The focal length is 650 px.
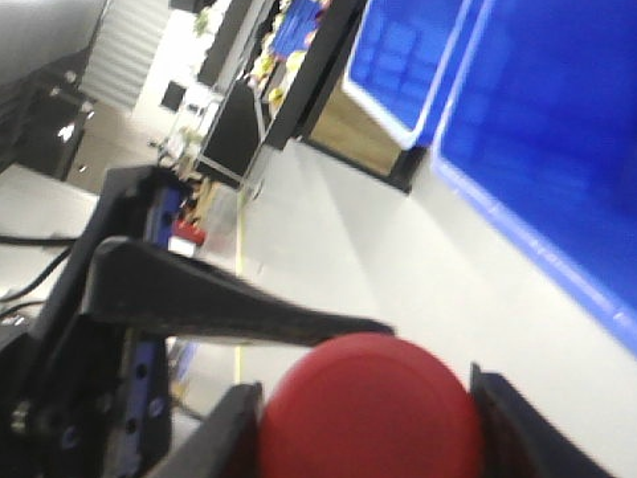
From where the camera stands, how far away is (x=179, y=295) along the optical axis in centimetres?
17.9

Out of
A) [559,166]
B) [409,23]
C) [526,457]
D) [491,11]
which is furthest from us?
[409,23]

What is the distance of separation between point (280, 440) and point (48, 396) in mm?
98

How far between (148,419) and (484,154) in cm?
38.5

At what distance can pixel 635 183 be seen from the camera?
0.512m

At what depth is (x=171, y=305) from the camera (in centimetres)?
17.7

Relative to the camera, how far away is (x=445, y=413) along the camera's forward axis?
103mm

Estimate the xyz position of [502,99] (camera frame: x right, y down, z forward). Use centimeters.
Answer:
(14.3, -10.8, 50.2)

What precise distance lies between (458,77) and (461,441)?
1.433ft

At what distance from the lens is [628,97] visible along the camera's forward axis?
51.2 cm

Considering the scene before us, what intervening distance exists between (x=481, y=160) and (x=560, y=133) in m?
0.069

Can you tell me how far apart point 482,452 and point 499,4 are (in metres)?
0.443

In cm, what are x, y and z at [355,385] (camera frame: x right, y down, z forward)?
(0.6, 2.4, 10.6)

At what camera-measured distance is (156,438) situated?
20.1cm

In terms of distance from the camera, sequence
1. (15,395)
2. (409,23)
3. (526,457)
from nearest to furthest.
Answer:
1. (526,457)
2. (15,395)
3. (409,23)

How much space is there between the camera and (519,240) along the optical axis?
34.8cm

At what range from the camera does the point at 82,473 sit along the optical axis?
0.179 m

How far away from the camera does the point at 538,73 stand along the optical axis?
49.8 cm

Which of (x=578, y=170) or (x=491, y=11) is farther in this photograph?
(x=578, y=170)

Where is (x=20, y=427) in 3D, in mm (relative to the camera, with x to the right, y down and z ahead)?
(-75, 48, 171)

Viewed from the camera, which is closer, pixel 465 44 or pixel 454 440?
pixel 454 440

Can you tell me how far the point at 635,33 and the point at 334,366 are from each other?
1.611 feet
